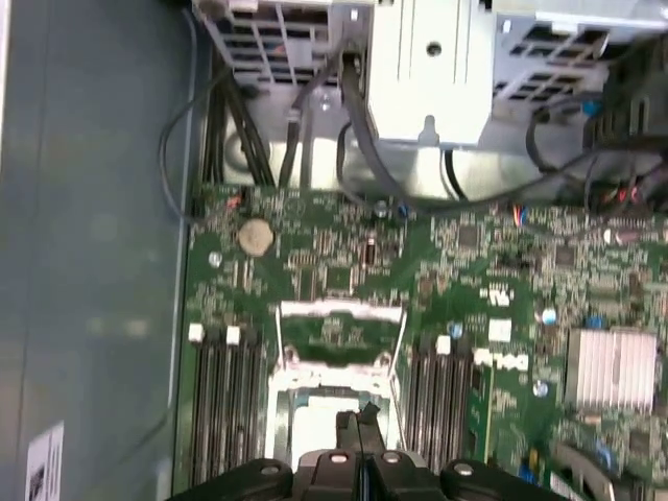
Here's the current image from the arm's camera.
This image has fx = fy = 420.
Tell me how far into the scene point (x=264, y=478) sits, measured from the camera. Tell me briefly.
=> About 0.100 m from the camera.
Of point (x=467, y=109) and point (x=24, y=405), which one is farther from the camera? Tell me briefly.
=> Probably point (x=467, y=109).
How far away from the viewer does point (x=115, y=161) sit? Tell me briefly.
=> 0.160 m from the camera.
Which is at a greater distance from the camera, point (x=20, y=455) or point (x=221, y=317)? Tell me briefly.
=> Point (x=221, y=317).
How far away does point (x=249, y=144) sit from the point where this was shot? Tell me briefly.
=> Approximately 0.252 m.
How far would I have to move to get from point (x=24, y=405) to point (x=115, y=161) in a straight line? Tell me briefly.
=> Around 0.090 m.
